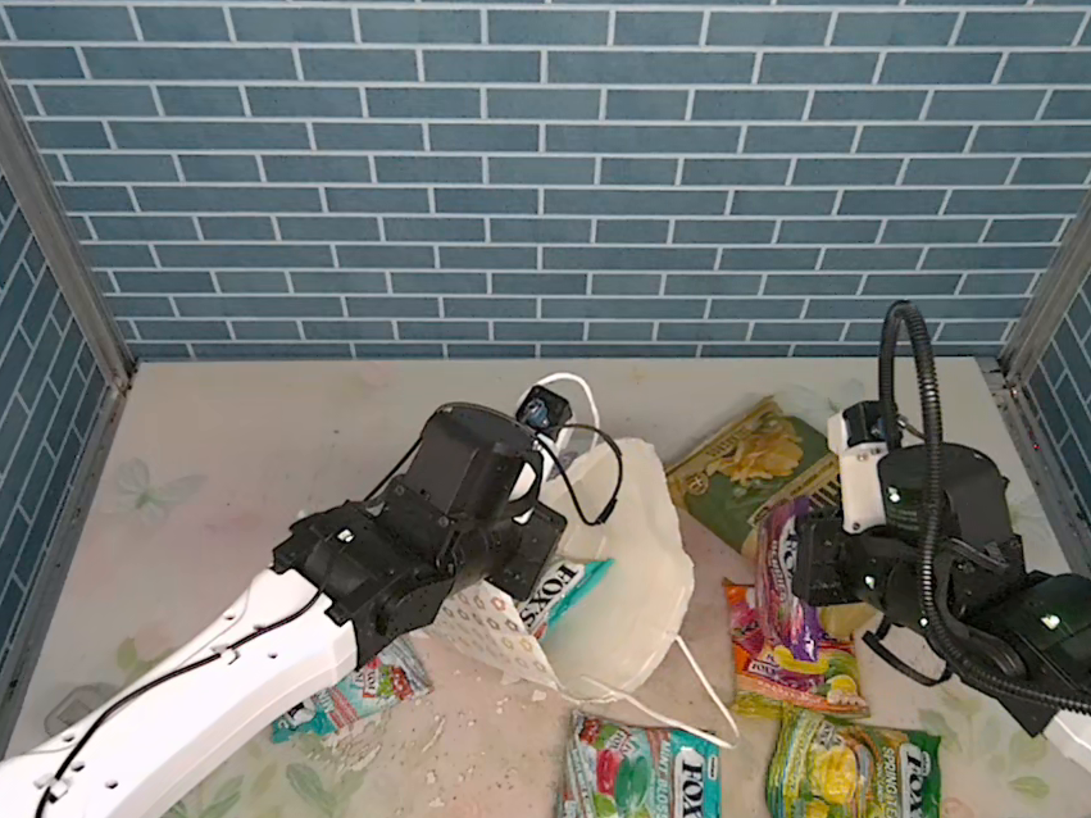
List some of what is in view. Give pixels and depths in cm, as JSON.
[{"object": "white printed paper bag", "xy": [619, 645], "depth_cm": 88.1}, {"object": "green Fox's mint candy bag", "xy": [398, 677], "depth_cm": 92.7}]
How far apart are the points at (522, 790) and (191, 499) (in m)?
0.515
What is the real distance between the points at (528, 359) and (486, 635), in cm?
56.7
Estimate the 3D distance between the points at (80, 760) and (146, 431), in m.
0.799
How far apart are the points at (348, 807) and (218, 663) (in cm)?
45.6
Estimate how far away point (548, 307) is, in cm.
121.3
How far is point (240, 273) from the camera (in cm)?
115.4
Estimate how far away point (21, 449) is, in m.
1.041
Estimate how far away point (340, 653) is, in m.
0.511
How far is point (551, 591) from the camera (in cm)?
91.9
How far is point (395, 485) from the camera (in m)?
0.582
